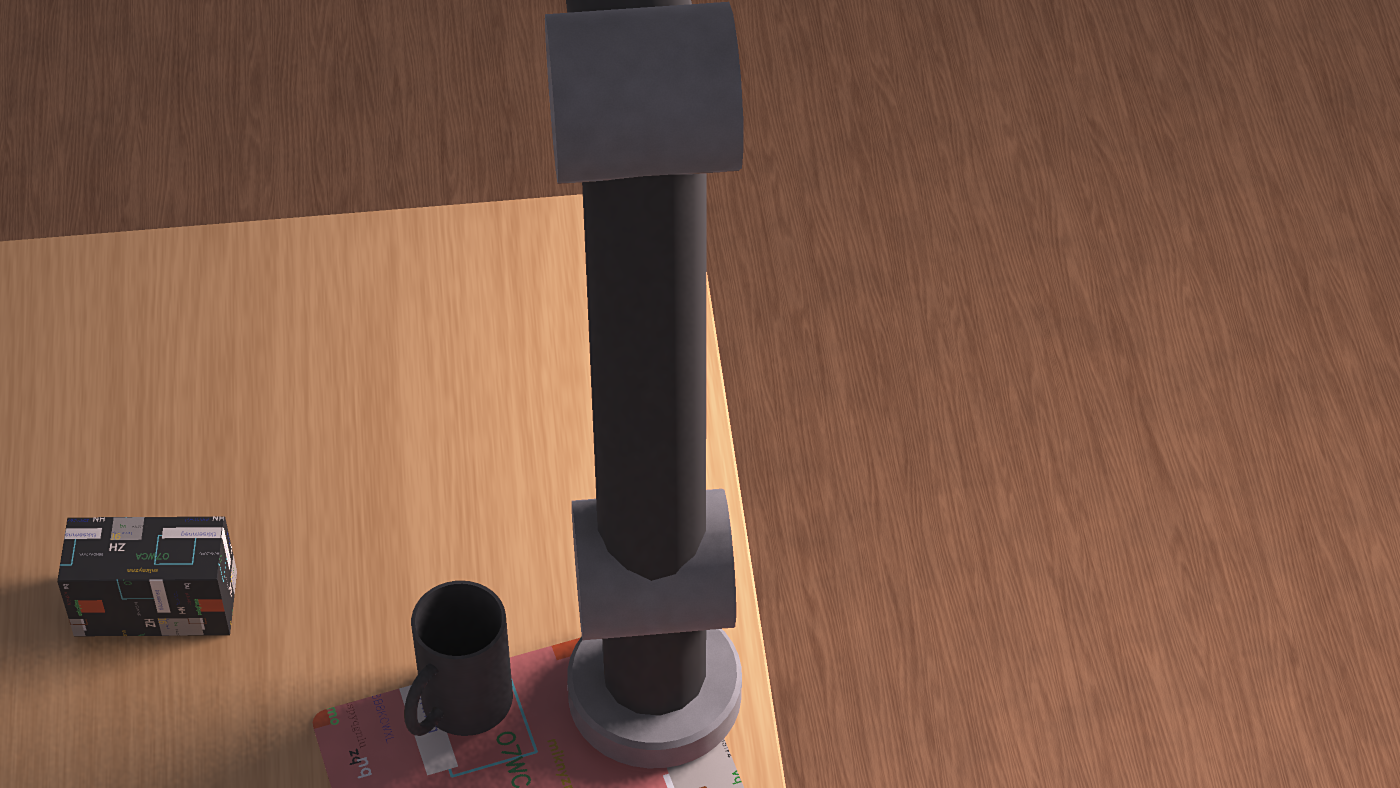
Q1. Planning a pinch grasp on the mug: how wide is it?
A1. 0.07 m

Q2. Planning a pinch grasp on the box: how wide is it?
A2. 0.10 m

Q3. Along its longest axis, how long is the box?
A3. 0.14 m

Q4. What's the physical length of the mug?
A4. 0.12 m

